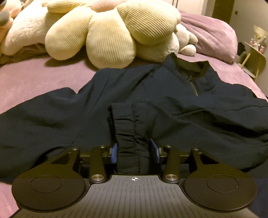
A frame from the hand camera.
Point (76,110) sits 176 millimetres from the camera.
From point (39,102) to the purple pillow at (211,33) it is 765 millimetres.
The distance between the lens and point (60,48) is 305 millimetres.
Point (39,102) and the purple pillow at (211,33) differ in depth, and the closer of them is point (39,102).
